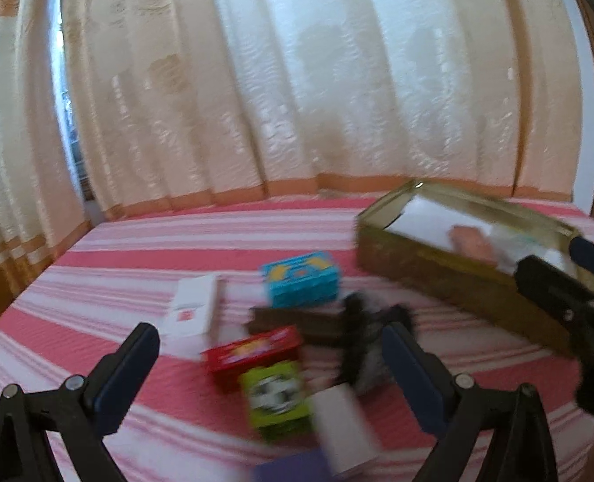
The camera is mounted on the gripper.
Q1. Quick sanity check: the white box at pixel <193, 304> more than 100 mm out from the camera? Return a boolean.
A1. true

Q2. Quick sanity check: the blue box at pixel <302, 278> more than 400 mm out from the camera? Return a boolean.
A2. false

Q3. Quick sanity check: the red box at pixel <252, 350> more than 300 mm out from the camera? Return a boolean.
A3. false

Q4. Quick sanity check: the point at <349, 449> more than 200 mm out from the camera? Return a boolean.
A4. false

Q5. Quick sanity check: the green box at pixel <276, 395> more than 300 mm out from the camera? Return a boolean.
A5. false

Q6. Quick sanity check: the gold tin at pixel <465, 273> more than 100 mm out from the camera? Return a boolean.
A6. true

